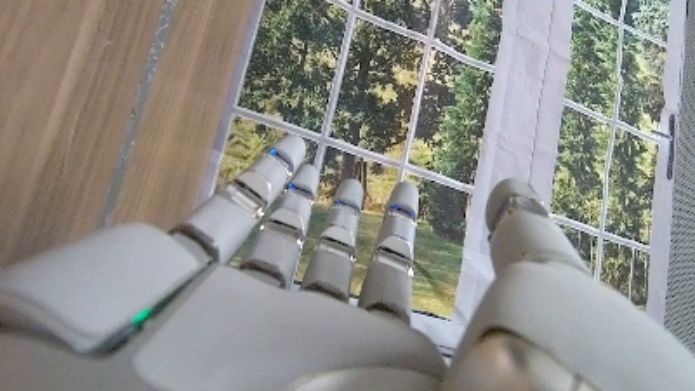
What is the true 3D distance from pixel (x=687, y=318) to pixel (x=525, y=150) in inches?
Just about 42.7 in.
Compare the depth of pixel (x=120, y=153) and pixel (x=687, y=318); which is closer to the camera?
Looks like pixel (x=120, y=153).
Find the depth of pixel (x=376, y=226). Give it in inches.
I'd estimate 22.6 in.
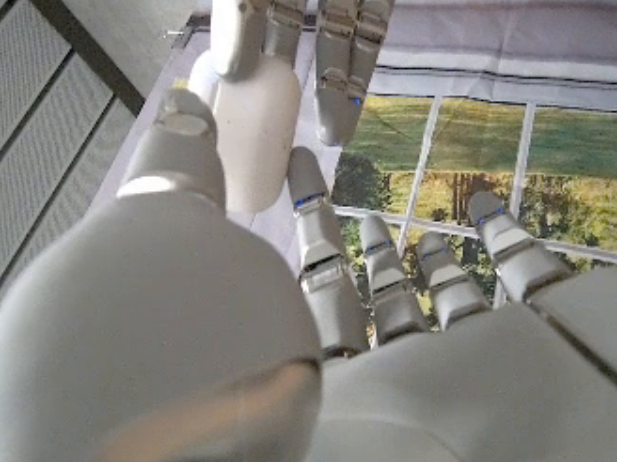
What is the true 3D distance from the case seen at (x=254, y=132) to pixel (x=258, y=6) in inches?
Just about 1.6 in.
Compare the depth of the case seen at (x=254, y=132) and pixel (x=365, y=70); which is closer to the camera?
Looks like the case seen at (x=254, y=132).
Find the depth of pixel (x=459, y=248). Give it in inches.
I'd estimate 19.8 in.
